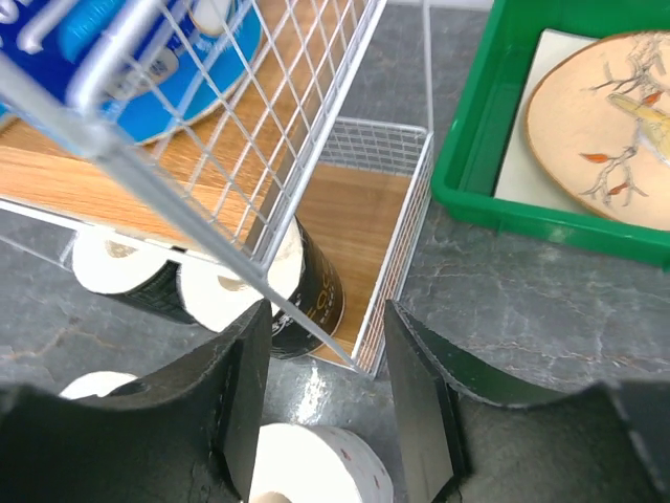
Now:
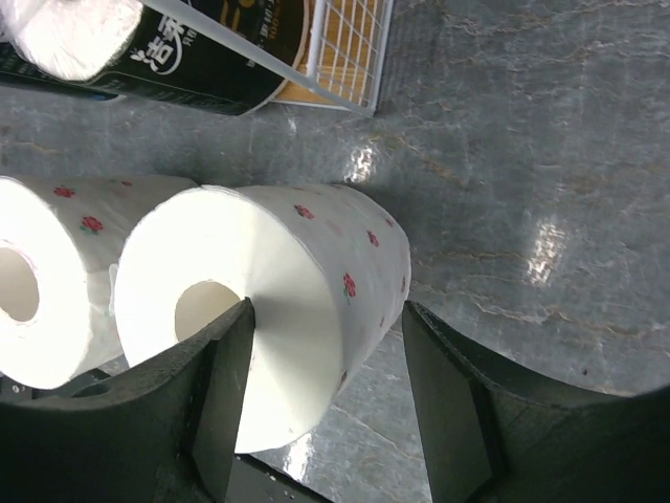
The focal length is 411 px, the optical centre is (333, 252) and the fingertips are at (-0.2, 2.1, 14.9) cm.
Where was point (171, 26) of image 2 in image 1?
[285, 318]
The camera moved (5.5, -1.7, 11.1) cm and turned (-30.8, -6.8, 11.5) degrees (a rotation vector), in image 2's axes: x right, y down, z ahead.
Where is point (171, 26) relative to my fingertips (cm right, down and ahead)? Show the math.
Match in image 1: (285, 318)
Lens distortion: small
With the camera's turn undone = (285, 318) rotated by (30.8, 6.8, -11.5) degrees = (325, 94)
Parallax in x = 325 - 171 = 154 px
Pixels from centre = 325 - 333 = -8 px
Depth = (focal length * move right - pixels from centre * move ahead) / parallax = (411 * 5.5 - (-8) * 11.1) / 154 = (2260.5 - (-88.8)) / 154 = 2349.3 / 154 = 15.3 cm
Right of the camera = (x - centre x) * depth / focal length = (171 - 333) * 15.3 / 411 = -6.0 cm
Down from the camera = (y - centre y) * depth / focal length = (26 - 252) * 15.3 / 411 = -8.4 cm
Offset = (right, down, depth) - fingertips = (-6.0, -8.4, 15.3) - (-0.2, 2.1, 14.9) = (-5.8, -10.5, 0.4) cm
If I closed now, would that point be between the fingertips? no
